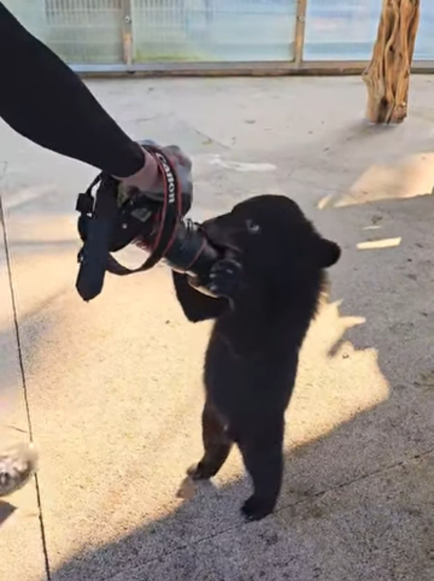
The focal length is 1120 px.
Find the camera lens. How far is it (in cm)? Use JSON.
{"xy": [191, 251], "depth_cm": 172.8}
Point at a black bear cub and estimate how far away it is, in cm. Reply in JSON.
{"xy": [257, 337], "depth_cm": 198.4}
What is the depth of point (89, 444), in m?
2.378
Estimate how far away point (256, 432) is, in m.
2.061
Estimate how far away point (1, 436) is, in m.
2.395
